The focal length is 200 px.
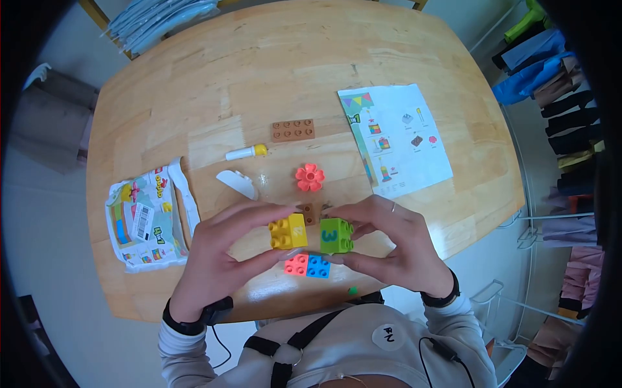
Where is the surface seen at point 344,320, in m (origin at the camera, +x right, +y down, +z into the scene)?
(0.048, 0.154, 0.220)

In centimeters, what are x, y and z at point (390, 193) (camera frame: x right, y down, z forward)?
(13.4, -1.2, 29.9)

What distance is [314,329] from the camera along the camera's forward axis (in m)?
0.208

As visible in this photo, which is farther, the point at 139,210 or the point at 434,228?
the point at 434,228

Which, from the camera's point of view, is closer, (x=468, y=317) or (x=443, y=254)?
(x=468, y=317)

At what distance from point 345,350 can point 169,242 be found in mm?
293

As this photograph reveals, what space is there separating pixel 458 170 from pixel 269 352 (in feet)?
1.420

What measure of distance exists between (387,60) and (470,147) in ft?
0.851

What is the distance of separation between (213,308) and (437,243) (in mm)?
374

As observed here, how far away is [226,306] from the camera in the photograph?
224 mm

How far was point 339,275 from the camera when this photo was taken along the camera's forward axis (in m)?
0.288

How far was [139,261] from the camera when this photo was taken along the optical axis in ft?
0.802

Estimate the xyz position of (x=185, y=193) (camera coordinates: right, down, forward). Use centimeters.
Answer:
(-19.9, -1.2, 28.2)

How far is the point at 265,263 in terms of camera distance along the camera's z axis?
0.583 feet

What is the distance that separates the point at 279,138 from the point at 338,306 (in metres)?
0.287

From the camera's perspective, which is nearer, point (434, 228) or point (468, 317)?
point (468, 317)

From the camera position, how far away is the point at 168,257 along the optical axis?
0.854 ft

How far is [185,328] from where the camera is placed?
17.3cm

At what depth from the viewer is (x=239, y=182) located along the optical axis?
25.9 centimetres

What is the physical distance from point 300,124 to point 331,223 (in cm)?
17.9

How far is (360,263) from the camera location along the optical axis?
176mm
